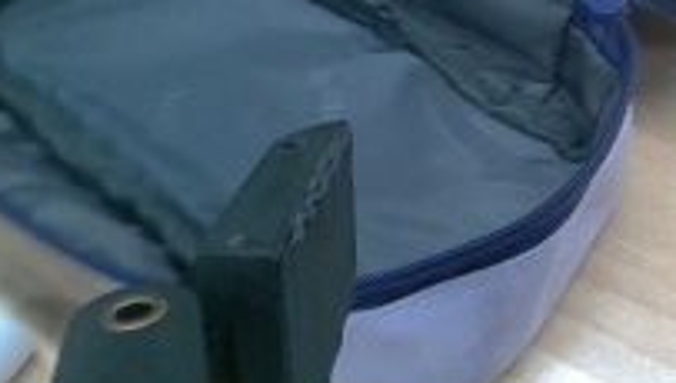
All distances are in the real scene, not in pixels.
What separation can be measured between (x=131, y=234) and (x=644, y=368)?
0.423ft

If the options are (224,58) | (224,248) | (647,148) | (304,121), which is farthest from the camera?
(224,58)

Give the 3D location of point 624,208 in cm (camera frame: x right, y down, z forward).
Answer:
(7.7, 0.5, 18.4)

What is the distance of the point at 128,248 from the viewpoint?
0.188 m

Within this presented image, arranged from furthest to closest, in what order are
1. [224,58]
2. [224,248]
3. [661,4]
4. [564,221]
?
[224,58] → [661,4] → [564,221] → [224,248]

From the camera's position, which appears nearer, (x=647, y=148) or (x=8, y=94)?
(x=647, y=148)

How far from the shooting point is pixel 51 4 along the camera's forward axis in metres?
0.265

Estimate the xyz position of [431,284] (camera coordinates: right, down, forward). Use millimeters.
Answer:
(18, 18, 138)

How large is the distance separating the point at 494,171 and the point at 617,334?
5.2 cm

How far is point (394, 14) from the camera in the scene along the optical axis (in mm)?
228

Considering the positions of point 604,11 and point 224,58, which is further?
point 224,58

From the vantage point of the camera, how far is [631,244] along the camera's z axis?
178 mm

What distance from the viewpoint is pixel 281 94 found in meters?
0.223

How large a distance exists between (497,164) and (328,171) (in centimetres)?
10.9

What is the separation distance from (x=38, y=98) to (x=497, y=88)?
138mm

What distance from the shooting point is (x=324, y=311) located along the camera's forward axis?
3.36 inches

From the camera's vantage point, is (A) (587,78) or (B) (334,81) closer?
(A) (587,78)

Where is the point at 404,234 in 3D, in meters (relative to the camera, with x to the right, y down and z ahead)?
(0.017, 0.011, 0.182)

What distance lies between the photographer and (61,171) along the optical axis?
21.6 centimetres

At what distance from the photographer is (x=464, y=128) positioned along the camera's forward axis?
0.658ft

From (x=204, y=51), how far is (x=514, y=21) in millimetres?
101

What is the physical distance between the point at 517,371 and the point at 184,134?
11.7 cm

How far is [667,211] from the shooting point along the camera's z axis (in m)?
0.181
